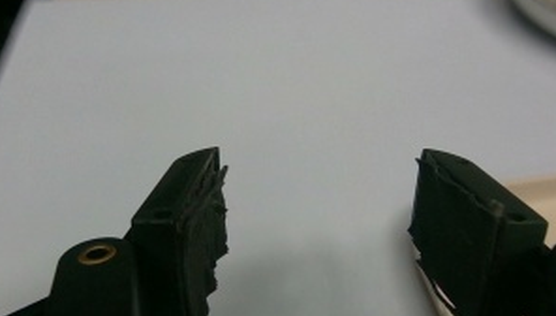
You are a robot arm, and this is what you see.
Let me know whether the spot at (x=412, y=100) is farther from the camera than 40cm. No.
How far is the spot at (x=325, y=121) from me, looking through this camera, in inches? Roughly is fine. 9
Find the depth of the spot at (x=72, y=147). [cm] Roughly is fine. 20
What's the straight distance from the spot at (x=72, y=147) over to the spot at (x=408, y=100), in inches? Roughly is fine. 7
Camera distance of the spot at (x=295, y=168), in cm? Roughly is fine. 20
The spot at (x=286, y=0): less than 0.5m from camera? Yes.
